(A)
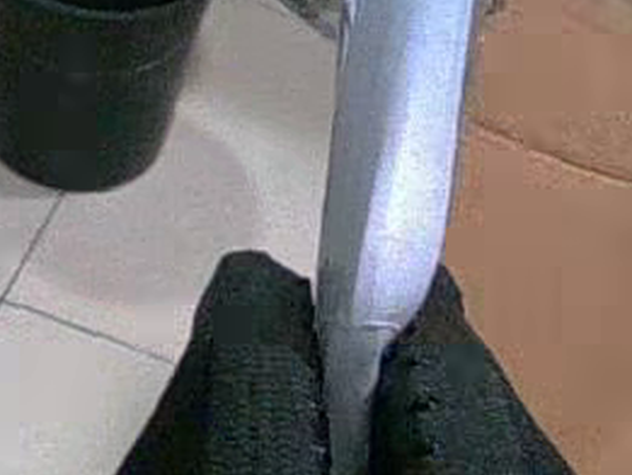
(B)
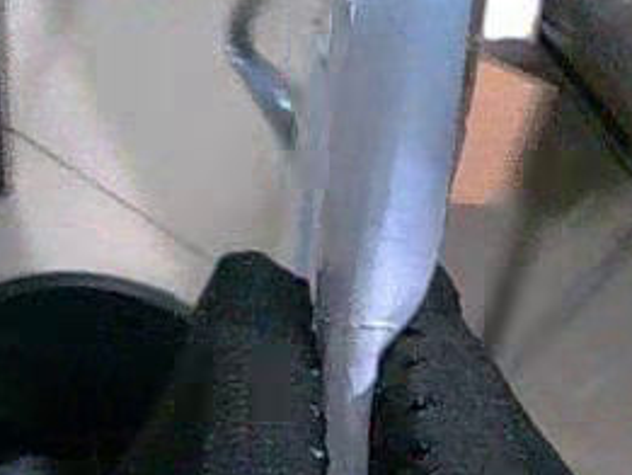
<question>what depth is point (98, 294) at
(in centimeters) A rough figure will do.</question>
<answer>57cm.</answer>
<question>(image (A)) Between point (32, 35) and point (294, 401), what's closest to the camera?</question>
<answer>Point (294, 401).</answer>
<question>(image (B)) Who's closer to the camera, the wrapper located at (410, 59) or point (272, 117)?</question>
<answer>The wrapper located at (410, 59).</answer>
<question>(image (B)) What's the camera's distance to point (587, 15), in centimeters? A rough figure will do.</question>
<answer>60cm.</answer>
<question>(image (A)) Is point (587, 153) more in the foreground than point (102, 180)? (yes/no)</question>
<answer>Yes.</answer>
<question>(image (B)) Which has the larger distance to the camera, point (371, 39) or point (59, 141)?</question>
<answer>Point (59, 141).</answer>
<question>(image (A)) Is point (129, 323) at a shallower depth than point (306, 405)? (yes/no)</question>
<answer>No.</answer>
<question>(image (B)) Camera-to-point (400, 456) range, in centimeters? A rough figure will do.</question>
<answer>7cm.</answer>
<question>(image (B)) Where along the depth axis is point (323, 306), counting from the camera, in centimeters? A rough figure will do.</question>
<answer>8cm.</answer>
